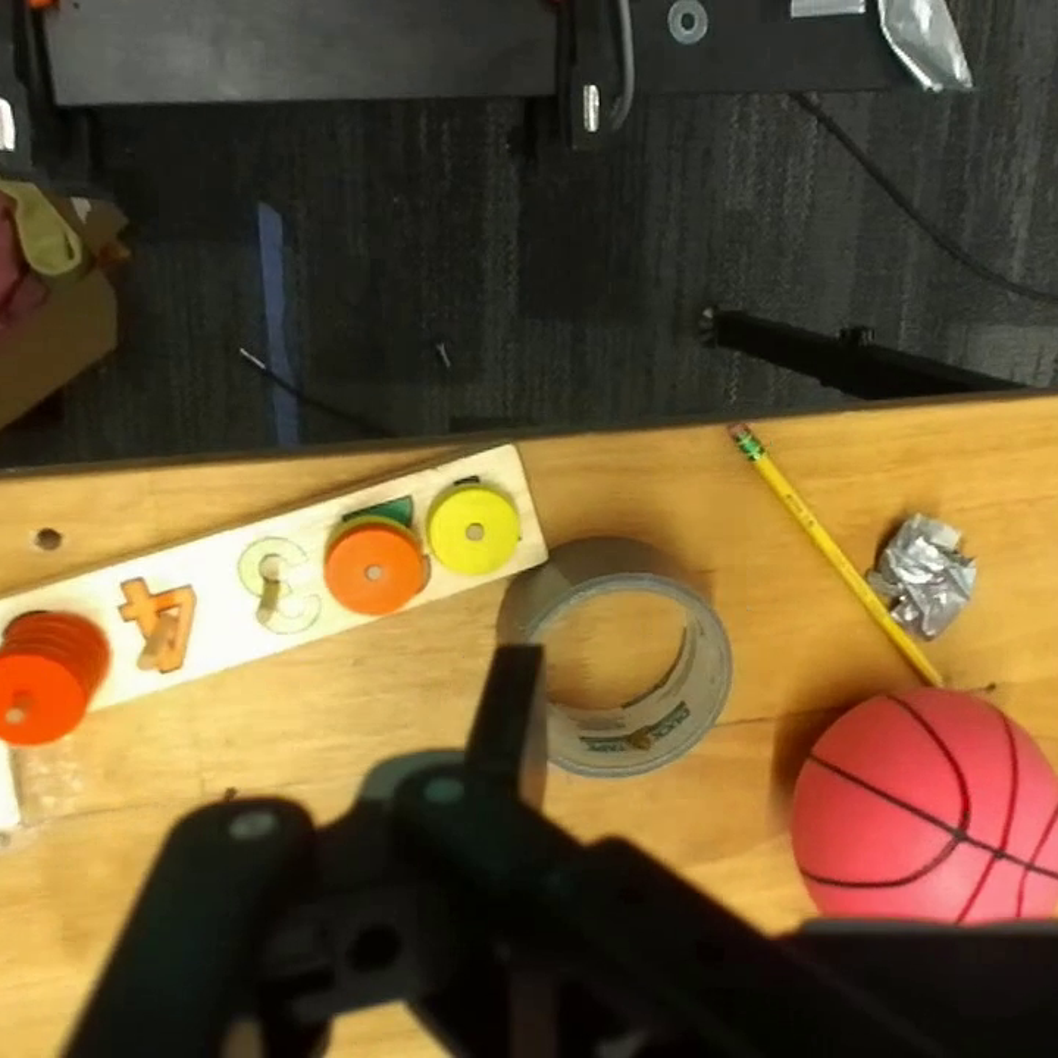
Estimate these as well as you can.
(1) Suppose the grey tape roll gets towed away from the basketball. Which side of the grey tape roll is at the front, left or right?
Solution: Left.
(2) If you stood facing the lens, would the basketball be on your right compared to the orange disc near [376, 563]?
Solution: No.
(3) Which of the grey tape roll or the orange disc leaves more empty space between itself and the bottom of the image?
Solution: The orange disc.
